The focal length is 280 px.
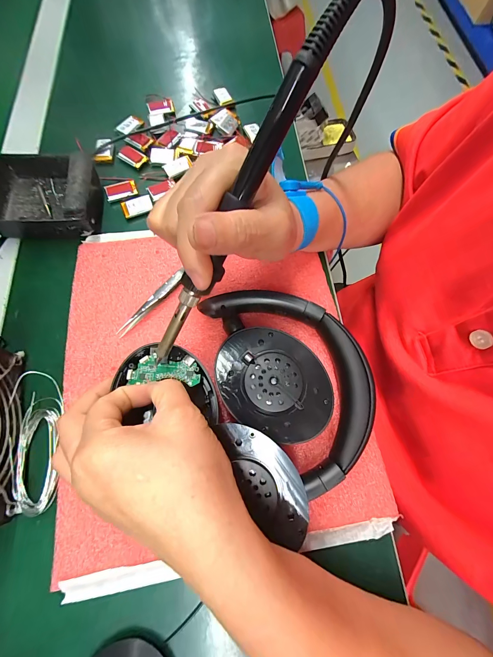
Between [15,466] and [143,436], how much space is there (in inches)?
5.22

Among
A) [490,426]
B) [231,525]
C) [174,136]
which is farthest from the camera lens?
[174,136]

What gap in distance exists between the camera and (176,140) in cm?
32.7

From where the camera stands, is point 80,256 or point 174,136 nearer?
point 80,256

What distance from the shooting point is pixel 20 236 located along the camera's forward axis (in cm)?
26.7

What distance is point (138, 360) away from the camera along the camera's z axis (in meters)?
0.211

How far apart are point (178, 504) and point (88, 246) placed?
0.797 feet

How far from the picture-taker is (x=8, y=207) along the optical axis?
283mm

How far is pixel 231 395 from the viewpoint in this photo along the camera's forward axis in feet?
0.666

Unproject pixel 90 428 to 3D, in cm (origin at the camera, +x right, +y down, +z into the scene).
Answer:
(-8.3, 5.3, 15.0)

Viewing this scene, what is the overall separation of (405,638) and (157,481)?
149mm

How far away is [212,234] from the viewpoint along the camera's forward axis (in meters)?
0.132

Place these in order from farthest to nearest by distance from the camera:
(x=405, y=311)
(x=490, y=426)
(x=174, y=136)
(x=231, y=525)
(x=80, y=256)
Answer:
(x=174, y=136) → (x=80, y=256) → (x=405, y=311) → (x=490, y=426) → (x=231, y=525)

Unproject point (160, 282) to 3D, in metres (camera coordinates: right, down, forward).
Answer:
(-0.078, -0.042, 0.258)

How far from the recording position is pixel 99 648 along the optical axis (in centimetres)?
17.4

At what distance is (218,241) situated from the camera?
134 millimetres

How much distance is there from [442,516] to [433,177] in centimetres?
24.5

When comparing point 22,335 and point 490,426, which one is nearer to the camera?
point 490,426

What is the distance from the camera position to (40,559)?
192mm

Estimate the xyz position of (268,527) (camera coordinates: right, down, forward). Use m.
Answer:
(0.013, 0.117, 0.167)

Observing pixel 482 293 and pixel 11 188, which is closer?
pixel 482 293

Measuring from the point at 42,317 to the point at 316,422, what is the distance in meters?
0.251

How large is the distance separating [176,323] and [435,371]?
0.593 feet
